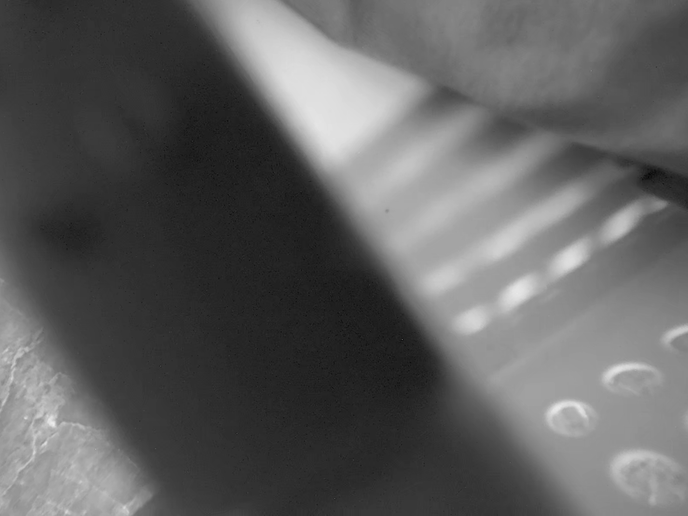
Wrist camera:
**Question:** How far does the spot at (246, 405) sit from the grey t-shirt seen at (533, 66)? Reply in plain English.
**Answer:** As the crow flies, the grey t-shirt seen at (533, 66) to the spot at (246, 405) is 4.6 inches.

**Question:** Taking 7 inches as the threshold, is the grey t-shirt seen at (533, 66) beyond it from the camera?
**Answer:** No

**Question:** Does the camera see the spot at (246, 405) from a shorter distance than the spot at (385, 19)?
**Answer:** No

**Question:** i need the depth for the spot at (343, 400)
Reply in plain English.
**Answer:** The z-distance from the camera to the spot at (343, 400) is 3.8 inches.

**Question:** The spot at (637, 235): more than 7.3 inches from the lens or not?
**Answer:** No

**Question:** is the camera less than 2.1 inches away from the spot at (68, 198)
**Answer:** No

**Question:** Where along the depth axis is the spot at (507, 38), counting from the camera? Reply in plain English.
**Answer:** The spot at (507, 38) sits 2.7 inches from the camera.

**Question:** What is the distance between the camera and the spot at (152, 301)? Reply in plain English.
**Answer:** As far as I can tell, the spot at (152, 301) is 3.7 inches from the camera.

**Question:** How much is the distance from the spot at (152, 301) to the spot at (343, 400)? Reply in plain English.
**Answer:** The estimated distance from the spot at (343, 400) to the spot at (152, 301) is 2.9 inches.

